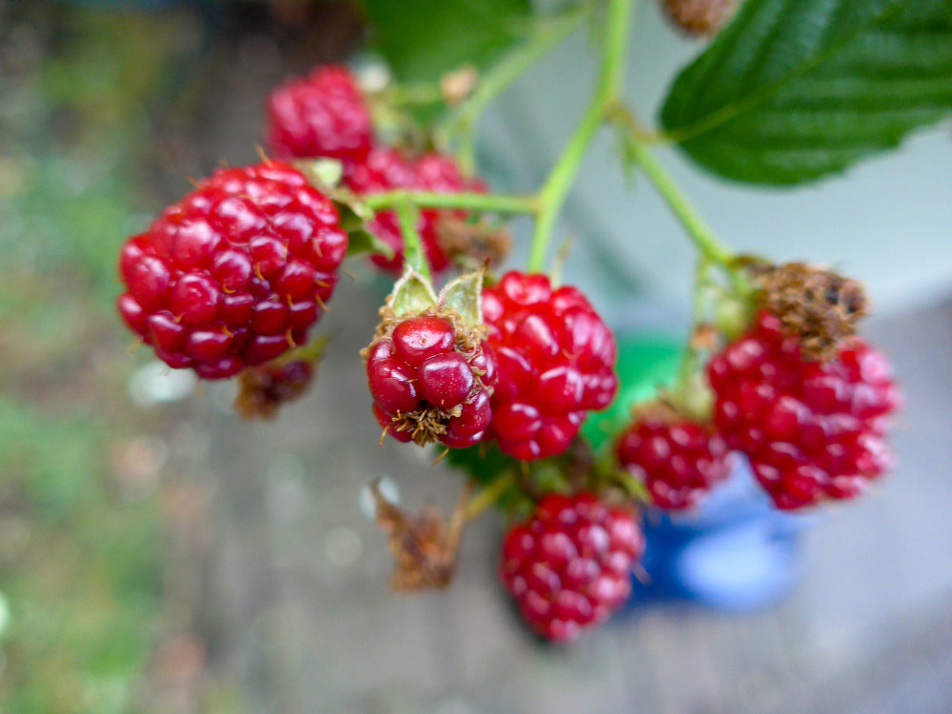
A straight line from the withered brown bud near (813, 305) to the ripening raspberry near (232, 270) would be 55 millimetres long.
A straight line from the surface at (796, 485) to the surface at (556, 519) would be 26 millimetres long.
A straight line from the surface at (274, 313) to the surface at (569, 334) would be 26 millimetres long.
The scene depth at the surface at (569, 334) is 78 millimetres.
The withered brown bud near (813, 305) has a depth from the camera of 87 millimetres.
